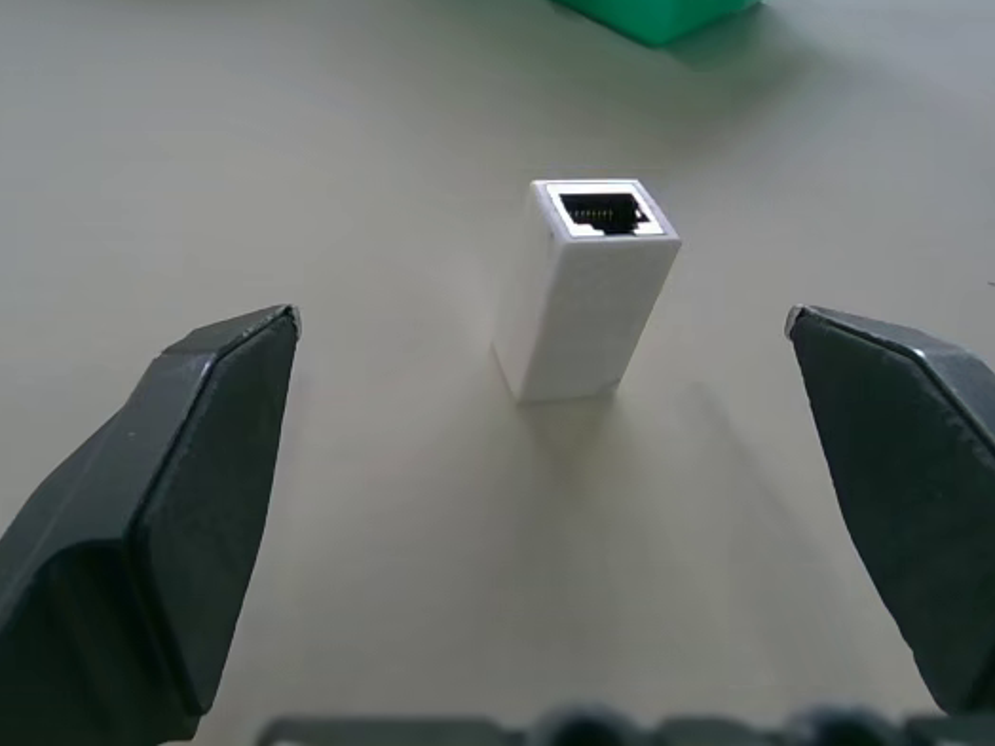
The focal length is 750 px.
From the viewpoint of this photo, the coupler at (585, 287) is 115 mm away.
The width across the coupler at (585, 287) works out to 25 mm.
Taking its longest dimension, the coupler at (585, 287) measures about 39 mm.
